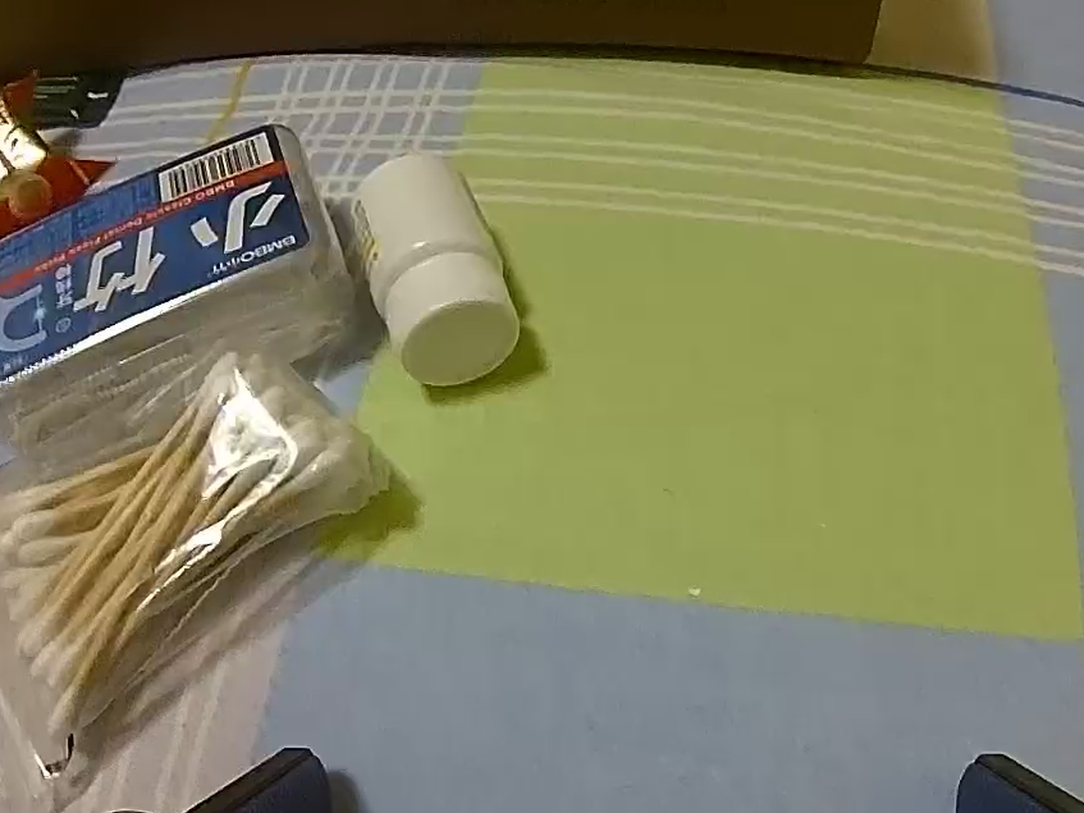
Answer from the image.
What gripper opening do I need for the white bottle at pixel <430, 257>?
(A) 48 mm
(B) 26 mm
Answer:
B
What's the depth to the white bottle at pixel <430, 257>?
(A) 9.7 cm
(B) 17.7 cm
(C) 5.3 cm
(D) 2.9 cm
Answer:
B
